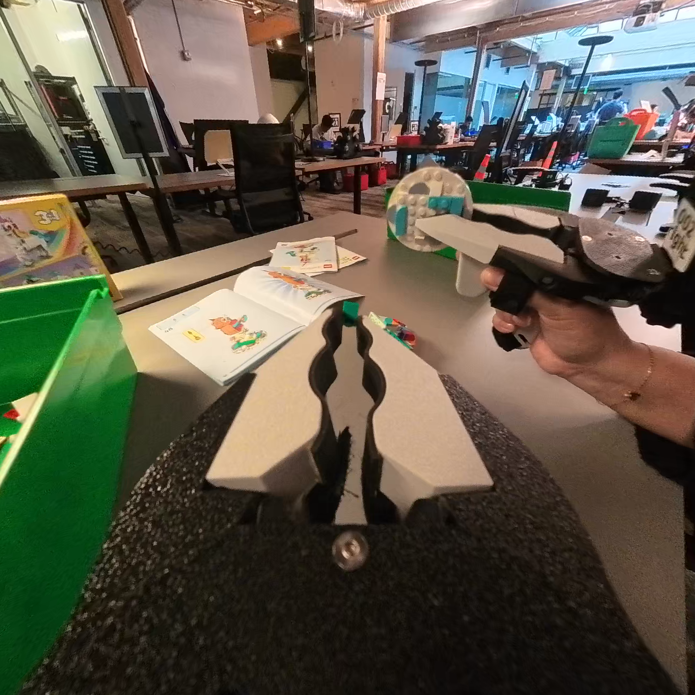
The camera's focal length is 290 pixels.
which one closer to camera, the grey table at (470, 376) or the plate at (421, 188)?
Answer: the plate
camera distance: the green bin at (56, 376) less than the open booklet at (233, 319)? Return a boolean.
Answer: true
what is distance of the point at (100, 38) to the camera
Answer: 406.3 centimeters
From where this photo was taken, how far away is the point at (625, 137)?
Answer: 282.4 centimeters
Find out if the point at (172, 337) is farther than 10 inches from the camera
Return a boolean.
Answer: true
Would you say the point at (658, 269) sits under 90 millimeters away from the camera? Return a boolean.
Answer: false
